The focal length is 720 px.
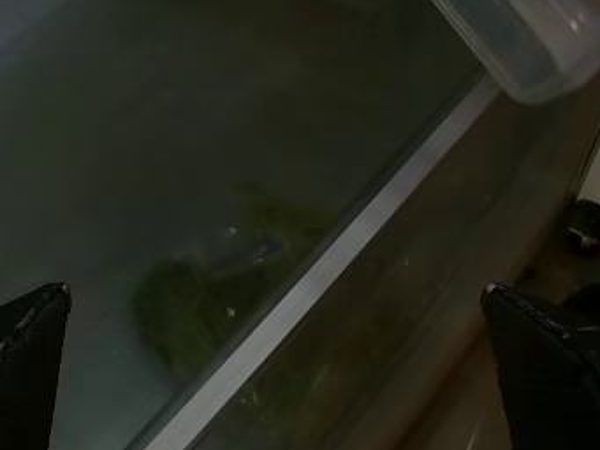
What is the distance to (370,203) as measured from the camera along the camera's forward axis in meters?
0.325

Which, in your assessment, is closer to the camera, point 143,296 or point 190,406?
point 190,406

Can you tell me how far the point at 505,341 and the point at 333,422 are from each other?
439mm

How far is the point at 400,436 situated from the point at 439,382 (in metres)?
0.059

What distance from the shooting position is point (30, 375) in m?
0.088

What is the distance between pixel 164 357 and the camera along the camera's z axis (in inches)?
14.71

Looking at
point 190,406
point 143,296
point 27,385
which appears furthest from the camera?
point 143,296

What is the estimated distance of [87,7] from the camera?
48.4 cm

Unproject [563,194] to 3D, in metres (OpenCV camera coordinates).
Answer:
(0.253, -0.029, 0.715)

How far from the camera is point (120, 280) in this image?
388mm

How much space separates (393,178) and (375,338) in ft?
0.694

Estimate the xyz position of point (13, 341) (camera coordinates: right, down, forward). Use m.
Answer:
(-0.035, 0.014, 0.084)

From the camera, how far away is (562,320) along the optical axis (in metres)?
0.097

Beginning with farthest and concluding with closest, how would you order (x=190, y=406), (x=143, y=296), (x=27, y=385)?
(x=143, y=296)
(x=190, y=406)
(x=27, y=385)

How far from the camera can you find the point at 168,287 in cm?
39.3

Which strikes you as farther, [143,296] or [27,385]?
[143,296]

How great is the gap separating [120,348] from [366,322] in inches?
7.22

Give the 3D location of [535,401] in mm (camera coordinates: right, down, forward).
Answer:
(31, 23, 98)

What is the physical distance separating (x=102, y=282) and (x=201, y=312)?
0.057 metres

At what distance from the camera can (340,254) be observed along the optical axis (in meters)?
0.312

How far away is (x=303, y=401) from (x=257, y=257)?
0.382ft

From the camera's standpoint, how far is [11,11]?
48.1 cm
